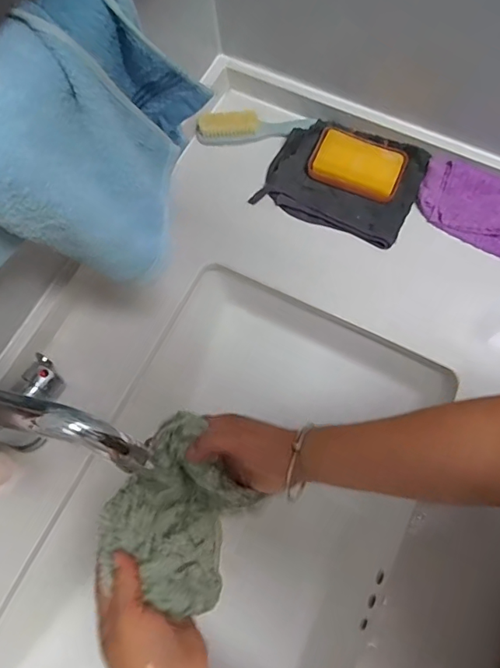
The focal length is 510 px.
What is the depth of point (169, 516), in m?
0.414
